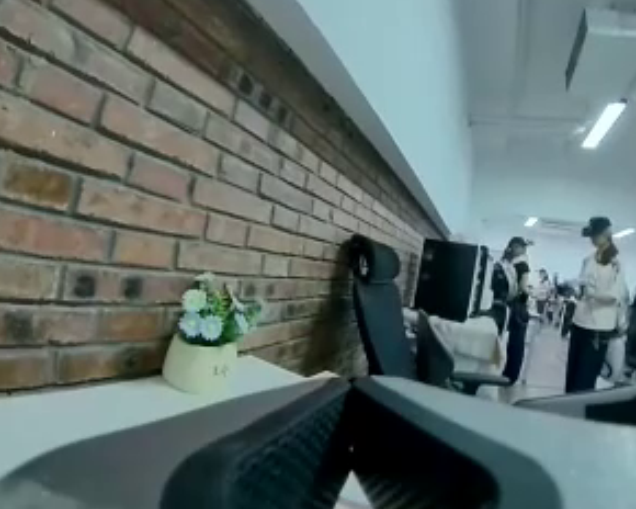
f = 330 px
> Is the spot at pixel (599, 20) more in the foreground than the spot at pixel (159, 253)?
No.
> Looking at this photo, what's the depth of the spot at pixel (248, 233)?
The z-distance from the camera to the spot at pixel (248, 233) is 0.7 m.
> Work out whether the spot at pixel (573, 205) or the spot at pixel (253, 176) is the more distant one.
Ranking the spot at pixel (573, 205) and the spot at pixel (253, 176) by depth, the farther comes out as the spot at pixel (573, 205).
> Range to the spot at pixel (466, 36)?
The spot at pixel (466, 36) sits 2.3 m from the camera.
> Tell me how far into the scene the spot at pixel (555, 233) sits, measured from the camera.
The picture puts the spot at pixel (555, 233) at a depth of 4.0 m.
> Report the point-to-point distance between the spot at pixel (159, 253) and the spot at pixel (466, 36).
Taking depth into account, the spot at pixel (159, 253) and the spot at pixel (466, 36) are 3.0 m apart.
